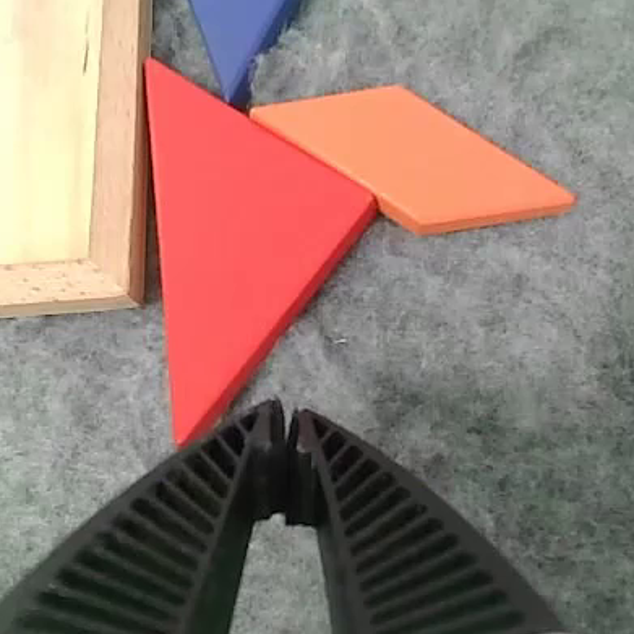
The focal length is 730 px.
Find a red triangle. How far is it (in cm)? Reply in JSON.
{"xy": [257, 219], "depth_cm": 16.1}
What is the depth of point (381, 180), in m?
0.163
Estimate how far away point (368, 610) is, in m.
0.084
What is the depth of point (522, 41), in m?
0.179
